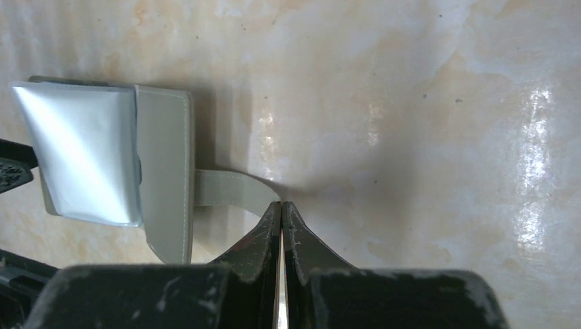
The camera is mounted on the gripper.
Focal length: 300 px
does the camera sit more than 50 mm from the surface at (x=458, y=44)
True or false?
true

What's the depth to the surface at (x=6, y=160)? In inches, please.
The camera is 7.0 in from the surface at (x=6, y=160).

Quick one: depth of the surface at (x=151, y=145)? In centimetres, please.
It's roughly 17.5 cm from the lens.

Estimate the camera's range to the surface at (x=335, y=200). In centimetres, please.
Roughly 15.0 cm from the viewpoint.

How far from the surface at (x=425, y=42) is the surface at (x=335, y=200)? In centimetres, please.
roughly 8.1 cm

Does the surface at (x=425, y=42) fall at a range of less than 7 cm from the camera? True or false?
false

